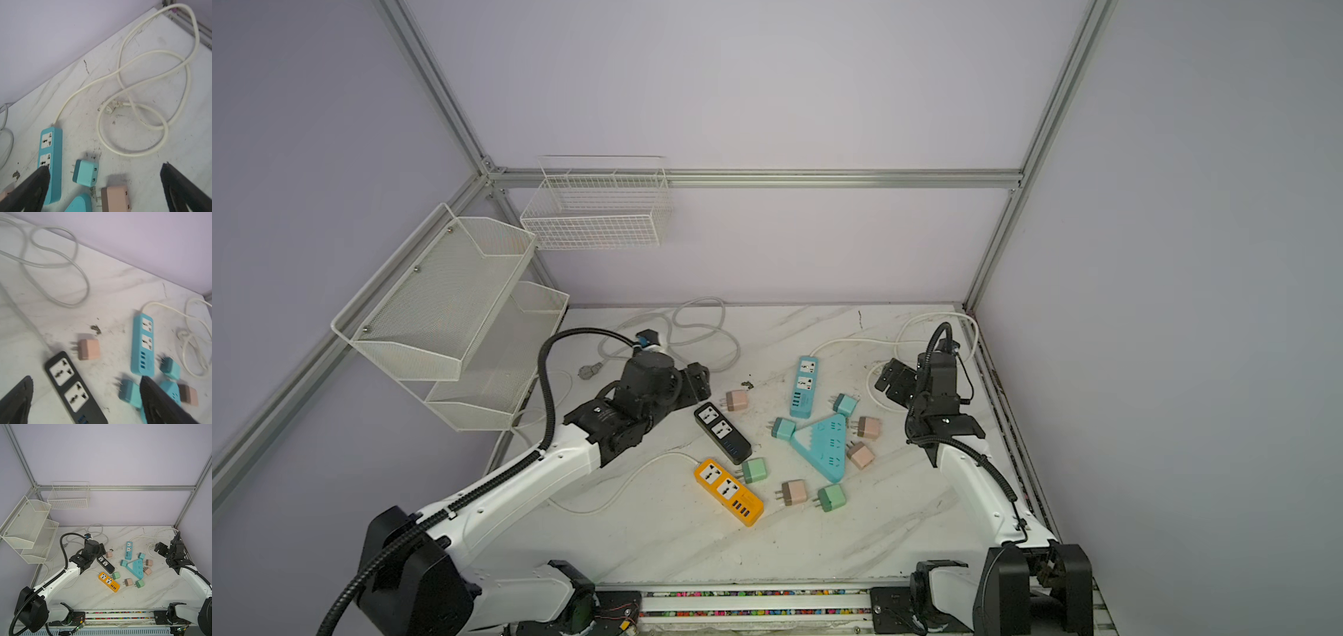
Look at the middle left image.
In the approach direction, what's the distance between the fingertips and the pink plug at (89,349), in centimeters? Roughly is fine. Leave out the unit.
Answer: 15
